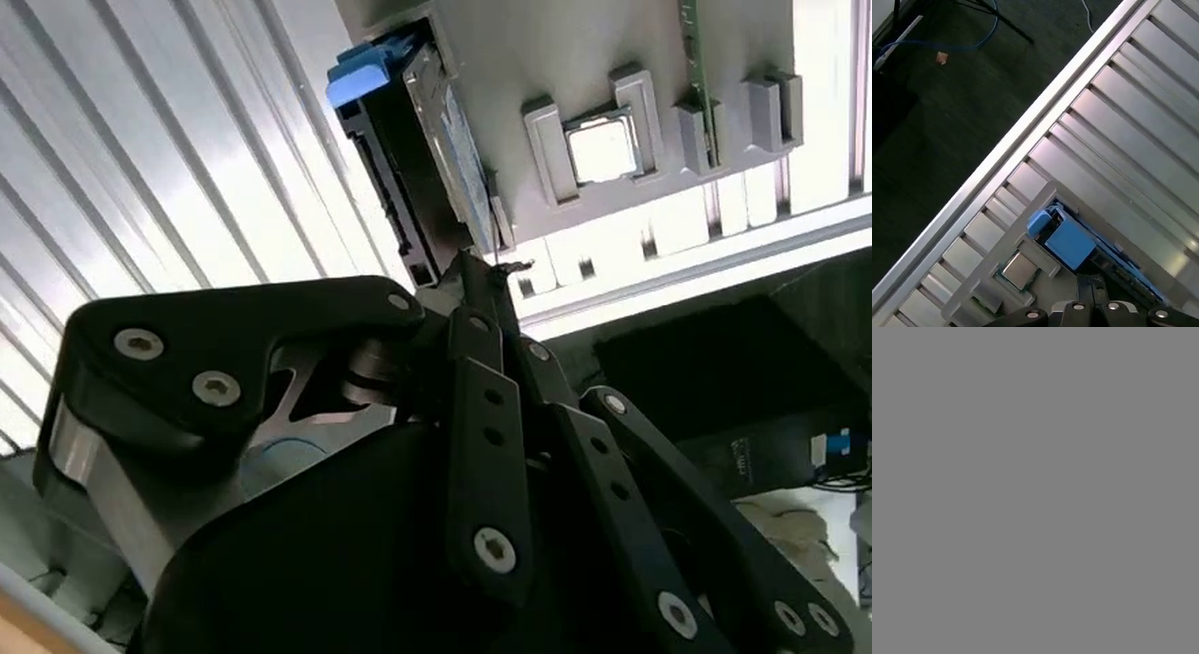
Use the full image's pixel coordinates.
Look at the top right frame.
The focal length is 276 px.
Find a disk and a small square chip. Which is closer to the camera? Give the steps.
Disk: pixel (1069, 244), depth: about 17.4 cm
Small square chip: pixel (1017, 271), depth: about 31.0 cm
Depths: 17.4 < 31.0
Answer: disk
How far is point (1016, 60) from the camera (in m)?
1.166
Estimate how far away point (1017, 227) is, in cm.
32.3
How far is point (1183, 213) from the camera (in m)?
0.334
